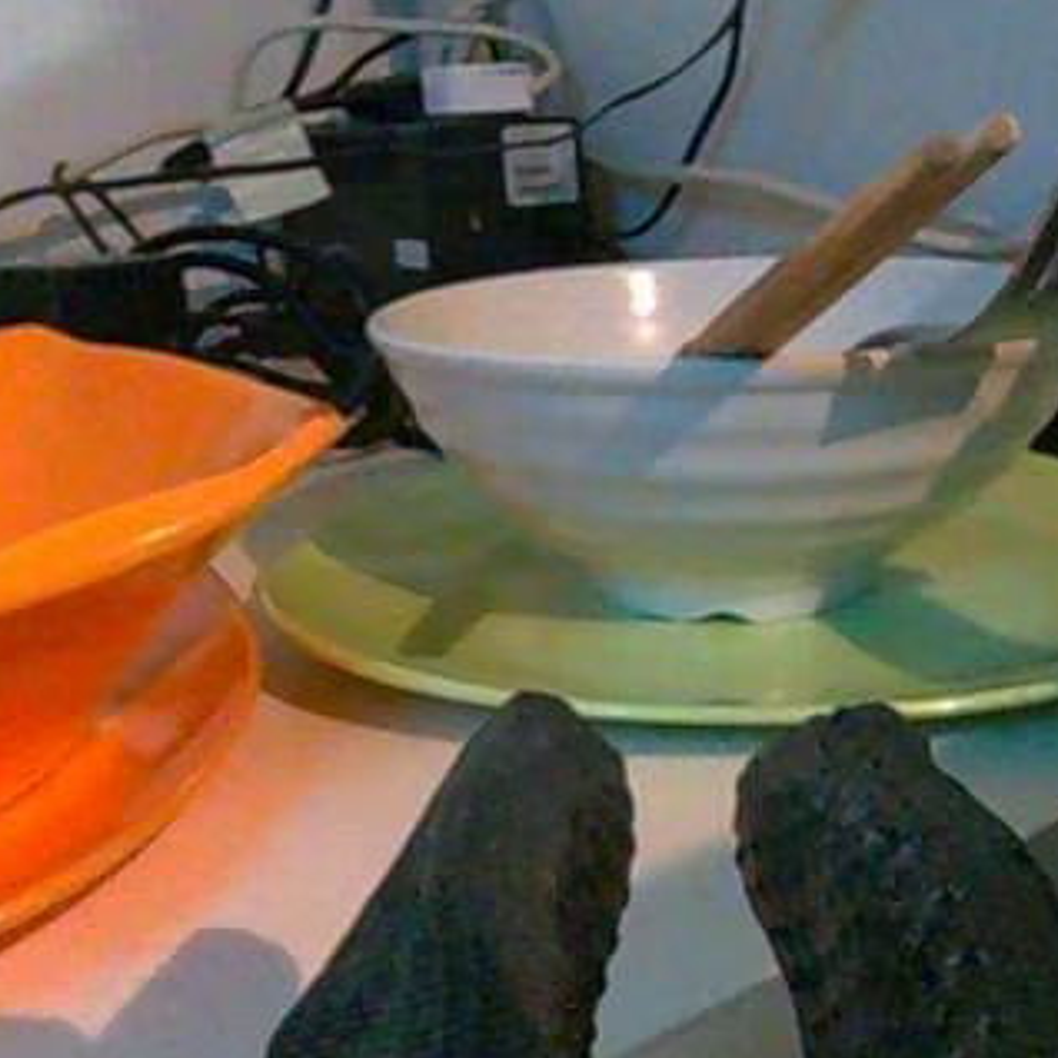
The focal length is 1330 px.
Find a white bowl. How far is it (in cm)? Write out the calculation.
Pixel: (716, 487)
Edge pixels: (446, 452), (1034, 424)
Size in the image = sqrt((1034 - 446)**2 + (452 - 424)**2) = 589 px
Real size ~ 11.7 cm
Distance from the camera = focal length * real size / size in the image = 1330 * 11.7 / 589 = 26.4 cm
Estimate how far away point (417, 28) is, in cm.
64.1
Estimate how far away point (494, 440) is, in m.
0.26
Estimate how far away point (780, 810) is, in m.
0.10
